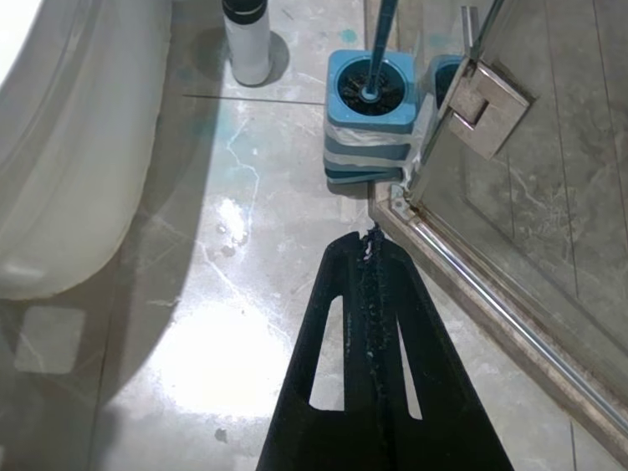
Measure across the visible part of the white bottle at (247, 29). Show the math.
Actual size ≈ 5.4 cm
Edge pixels: (226, 31), (269, 29)
Size in pixels = √((269 - 226)² + (31 - 29)²) = 43 px
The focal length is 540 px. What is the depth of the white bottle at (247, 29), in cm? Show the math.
Depth = focal length × actual size / size in pixels = 540 × 5.4 / 43 = 67.8 cm
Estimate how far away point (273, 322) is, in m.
0.67
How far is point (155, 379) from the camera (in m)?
0.65
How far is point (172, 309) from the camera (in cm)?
67.4
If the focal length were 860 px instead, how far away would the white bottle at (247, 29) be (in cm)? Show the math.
Depth = focal length × actual size / size in pixels = 860 × 5.4 / 43 = 108.0 cm
